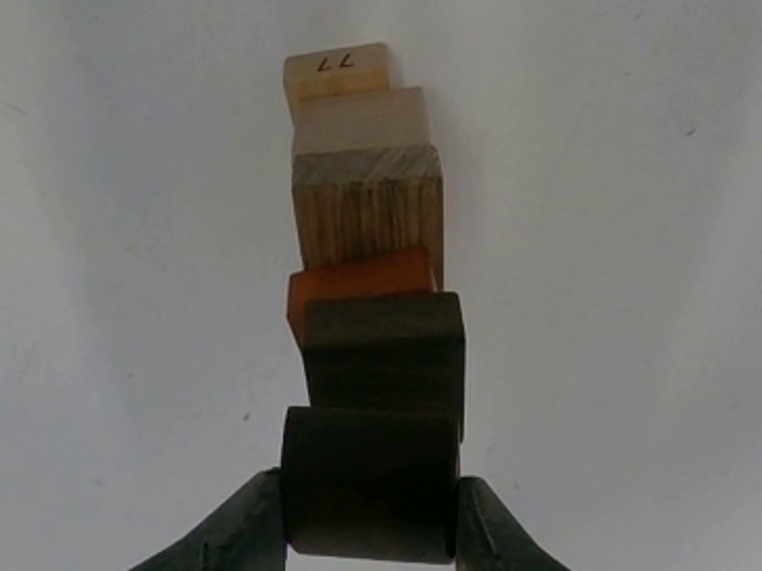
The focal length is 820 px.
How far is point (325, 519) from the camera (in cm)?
14.2
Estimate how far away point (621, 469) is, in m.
0.318
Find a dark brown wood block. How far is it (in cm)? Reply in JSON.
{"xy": [367, 474], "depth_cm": 14.0}
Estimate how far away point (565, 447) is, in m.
0.307
